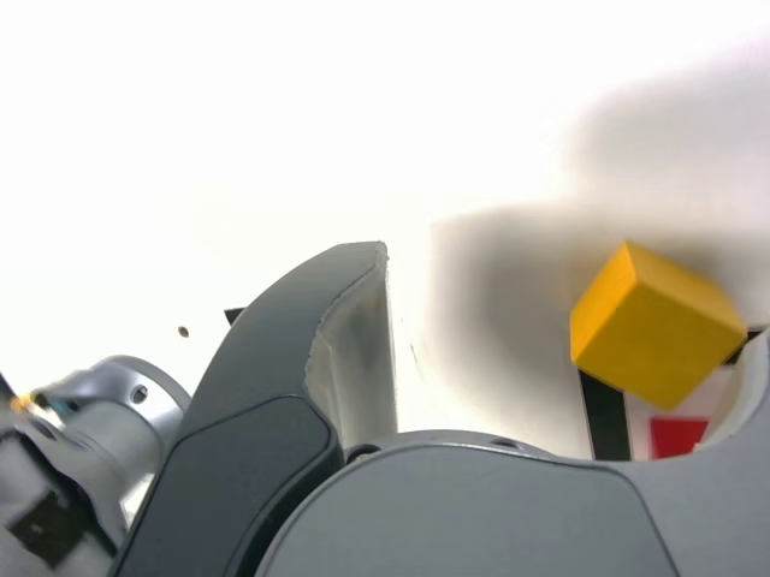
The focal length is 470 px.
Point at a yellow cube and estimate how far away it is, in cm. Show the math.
Location: (653, 325)
Edge pixels: (591, 284), (709, 373)
Size in pixels = √((709 − 591)² + (373 − 284)²) = 148 px
Actual size ≈ 5.3 cm
Depth = focal length × actual size ÷ size in pixels = 470 × 5.3 ÷ 148 = 16.8 cm
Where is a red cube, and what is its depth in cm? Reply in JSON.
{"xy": [677, 436], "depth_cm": 21.7}
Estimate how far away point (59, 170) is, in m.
0.278
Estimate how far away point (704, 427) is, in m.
0.210
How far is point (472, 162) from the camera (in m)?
0.195
